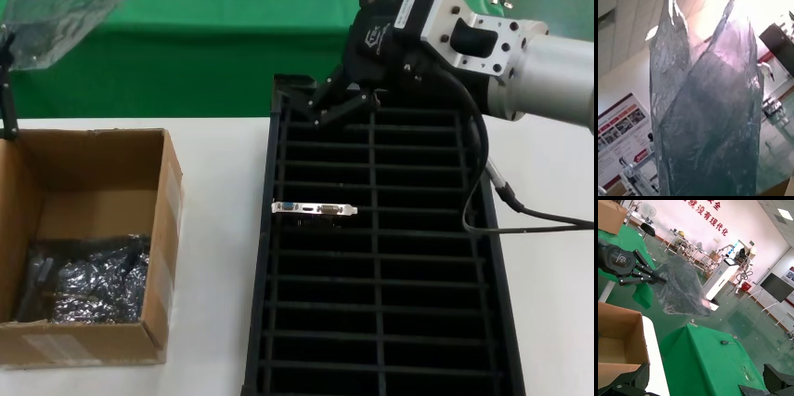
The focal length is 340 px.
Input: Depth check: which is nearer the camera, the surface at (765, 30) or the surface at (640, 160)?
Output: surface at (640, 160)
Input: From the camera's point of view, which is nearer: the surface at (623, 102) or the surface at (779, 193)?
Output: surface at (779, 193)
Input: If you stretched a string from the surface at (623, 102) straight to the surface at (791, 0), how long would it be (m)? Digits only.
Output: 5.19
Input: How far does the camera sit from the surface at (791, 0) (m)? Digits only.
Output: 9.37
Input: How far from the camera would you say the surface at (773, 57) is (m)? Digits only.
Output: 8.94
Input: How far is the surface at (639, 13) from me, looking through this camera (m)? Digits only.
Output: 7.06
